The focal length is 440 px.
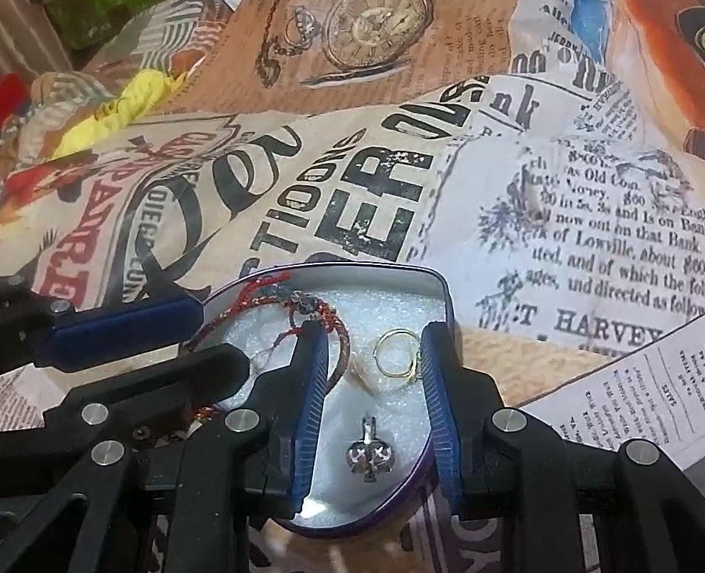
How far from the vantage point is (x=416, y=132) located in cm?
23.7

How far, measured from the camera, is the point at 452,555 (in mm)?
129

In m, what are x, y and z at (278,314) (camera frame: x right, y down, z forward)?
(-0.028, 0.011, 0.165)

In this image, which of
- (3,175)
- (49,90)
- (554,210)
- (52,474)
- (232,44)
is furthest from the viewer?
(49,90)

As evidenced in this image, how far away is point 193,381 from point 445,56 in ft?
1.19

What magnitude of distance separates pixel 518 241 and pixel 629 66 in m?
0.31

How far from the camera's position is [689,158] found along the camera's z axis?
20.0 cm

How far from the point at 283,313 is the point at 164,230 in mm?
141

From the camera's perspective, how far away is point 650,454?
2.56 inches

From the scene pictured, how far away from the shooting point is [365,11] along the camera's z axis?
43.3cm

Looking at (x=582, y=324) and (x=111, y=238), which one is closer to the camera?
(x=582, y=324)

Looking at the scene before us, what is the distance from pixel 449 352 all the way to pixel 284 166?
0.694 ft

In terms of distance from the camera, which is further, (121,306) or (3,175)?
(3,175)

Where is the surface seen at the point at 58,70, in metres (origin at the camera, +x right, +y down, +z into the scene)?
(-1.217, -0.828, 1.356)

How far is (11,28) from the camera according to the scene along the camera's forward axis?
1.12 metres

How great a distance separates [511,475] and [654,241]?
157 mm

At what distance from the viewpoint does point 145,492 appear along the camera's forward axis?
0.225ft

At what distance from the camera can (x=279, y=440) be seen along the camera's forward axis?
0.08 metres

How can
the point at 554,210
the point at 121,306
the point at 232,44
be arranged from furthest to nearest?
the point at 232,44
the point at 554,210
the point at 121,306

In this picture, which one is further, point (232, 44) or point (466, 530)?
point (232, 44)

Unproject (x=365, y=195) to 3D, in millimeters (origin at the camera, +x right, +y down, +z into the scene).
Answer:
(6, -45, 216)

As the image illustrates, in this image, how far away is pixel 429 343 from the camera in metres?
0.11

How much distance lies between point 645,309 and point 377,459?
12.6 cm
